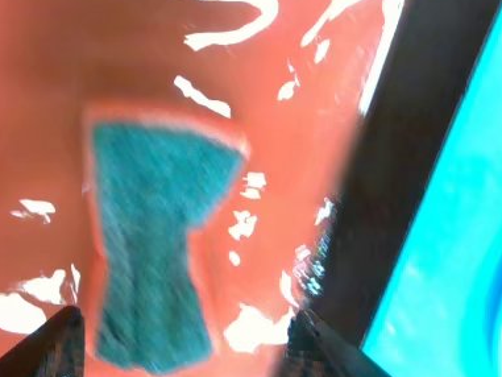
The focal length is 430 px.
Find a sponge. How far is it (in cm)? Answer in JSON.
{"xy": [165, 168], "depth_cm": 12.9}
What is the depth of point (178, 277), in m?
0.14
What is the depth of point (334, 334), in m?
0.08
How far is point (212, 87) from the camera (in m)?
0.15
